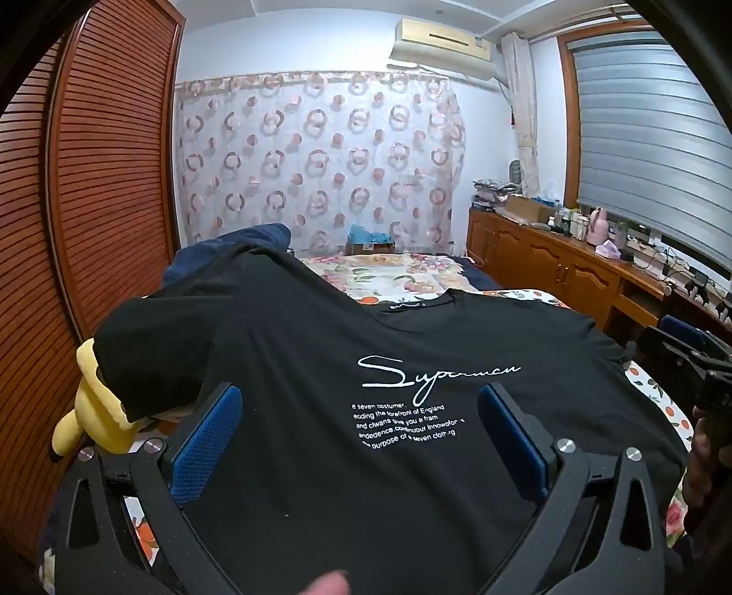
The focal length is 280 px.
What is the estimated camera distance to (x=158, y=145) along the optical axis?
2.519 ft

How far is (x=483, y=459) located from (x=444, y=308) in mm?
258

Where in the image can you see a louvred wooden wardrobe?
[105,160]

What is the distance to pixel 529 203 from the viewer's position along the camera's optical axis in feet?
4.86

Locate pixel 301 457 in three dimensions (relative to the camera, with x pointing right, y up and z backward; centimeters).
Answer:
(-4.6, -11.7, -19.8)

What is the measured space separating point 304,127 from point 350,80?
0.49 meters

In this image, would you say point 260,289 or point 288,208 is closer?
point 260,289

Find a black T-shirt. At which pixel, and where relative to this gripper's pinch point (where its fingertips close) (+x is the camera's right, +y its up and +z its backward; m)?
[320, 348], offset (-0.041, -0.006, -0.163)

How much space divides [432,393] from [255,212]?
1966mm

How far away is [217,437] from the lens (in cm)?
8.8

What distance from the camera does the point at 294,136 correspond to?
5.436 feet

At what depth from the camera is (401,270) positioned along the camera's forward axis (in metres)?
1.31

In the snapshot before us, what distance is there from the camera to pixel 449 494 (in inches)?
6.52

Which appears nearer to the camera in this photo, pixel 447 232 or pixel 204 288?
pixel 204 288

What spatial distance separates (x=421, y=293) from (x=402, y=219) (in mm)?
1108

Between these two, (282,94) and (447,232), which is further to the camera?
(447,232)

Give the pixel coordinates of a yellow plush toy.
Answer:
[91, 412]

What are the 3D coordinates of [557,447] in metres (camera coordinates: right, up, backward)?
(0.060, -0.042, -0.063)

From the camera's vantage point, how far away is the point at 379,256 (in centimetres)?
148.6

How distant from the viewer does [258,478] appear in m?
0.17
